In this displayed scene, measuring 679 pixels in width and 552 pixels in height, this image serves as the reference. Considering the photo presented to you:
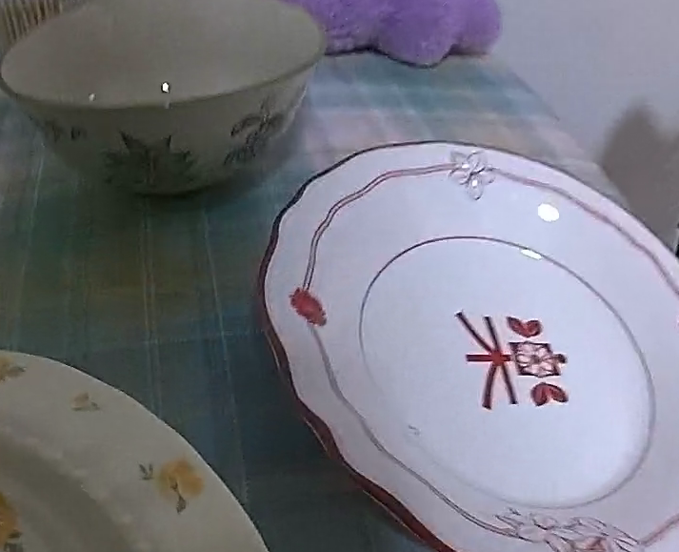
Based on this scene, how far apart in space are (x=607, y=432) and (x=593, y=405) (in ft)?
0.035

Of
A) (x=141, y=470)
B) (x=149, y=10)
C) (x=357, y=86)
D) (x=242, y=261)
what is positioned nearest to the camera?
(x=141, y=470)

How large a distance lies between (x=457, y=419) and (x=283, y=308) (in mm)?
65

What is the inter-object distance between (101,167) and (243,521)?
0.136 m

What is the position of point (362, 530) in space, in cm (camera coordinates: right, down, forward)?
(0.8, 7.0, 15.3)

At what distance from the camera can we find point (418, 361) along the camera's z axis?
0.626 feet

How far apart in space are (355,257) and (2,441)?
0.128 m

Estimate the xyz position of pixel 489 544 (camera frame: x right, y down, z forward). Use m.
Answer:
(0.038, 0.059, 0.124)

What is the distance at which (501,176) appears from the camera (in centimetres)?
23.6

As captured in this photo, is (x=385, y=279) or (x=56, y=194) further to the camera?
(x=56, y=194)

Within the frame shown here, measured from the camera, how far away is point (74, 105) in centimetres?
16.5

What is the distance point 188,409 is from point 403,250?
100mm

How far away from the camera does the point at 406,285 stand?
0.697 feet

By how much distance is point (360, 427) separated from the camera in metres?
0.143

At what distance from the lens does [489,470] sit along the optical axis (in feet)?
0.555

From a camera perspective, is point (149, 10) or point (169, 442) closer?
point (169, 442)

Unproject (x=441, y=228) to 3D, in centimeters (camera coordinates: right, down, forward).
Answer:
(4.1, -2.0, 23.1)

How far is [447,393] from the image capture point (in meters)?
0.185

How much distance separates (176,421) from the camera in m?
0.168

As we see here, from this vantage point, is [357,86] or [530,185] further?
[357,86]

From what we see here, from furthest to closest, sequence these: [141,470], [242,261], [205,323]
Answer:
[242,261], [205,323], [141,470]

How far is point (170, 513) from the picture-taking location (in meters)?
0.118

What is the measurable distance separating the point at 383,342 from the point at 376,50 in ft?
0.809
